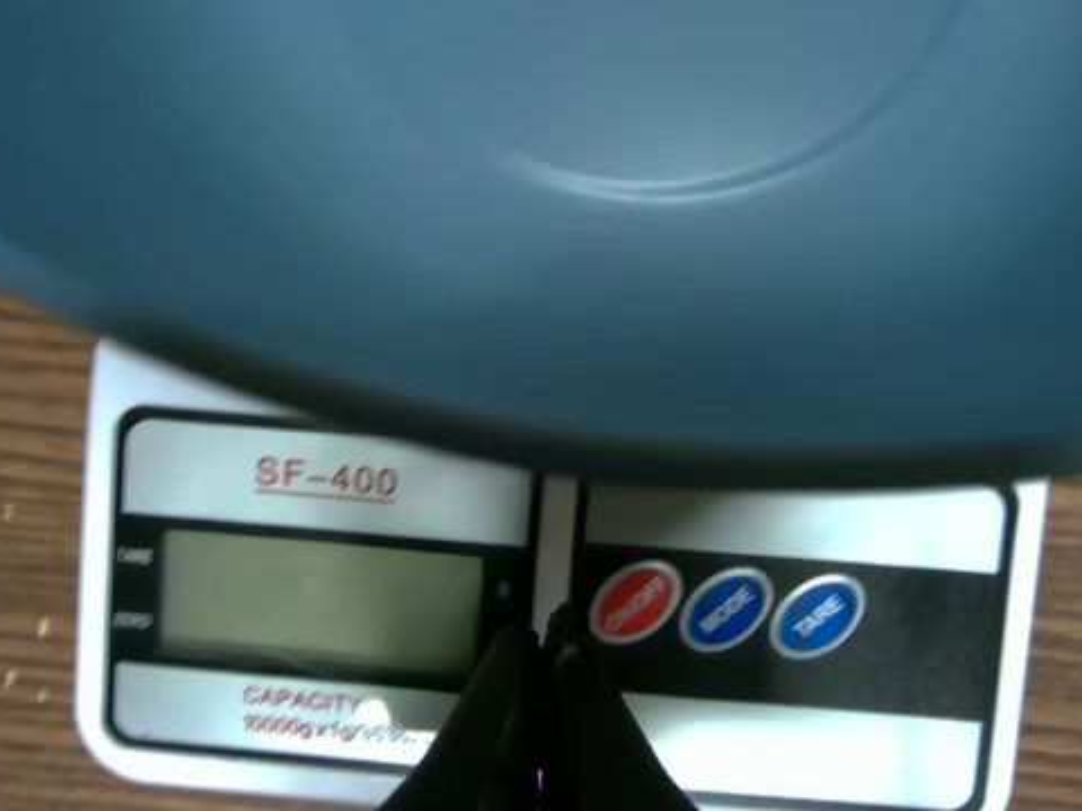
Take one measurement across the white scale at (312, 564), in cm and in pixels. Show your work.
True span ≈ 15.1 cm
Opposite edges: (81, 557), (1025, 675)
Apparent span = √((1025 - 81)² + (675 - 557)²) = 951 px
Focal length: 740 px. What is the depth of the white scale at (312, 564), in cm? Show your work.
Distance = focal length · true span / apparent span = 740 · 15.1 / 951 = 11.7 cm
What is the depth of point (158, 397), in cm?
11.6
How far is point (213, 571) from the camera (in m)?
0.116
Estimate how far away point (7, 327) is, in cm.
13.8
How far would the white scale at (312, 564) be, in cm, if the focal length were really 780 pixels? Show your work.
Distance = focal length · true span / apparent span = 780 · 15.1 / 951 = 12.4 cm
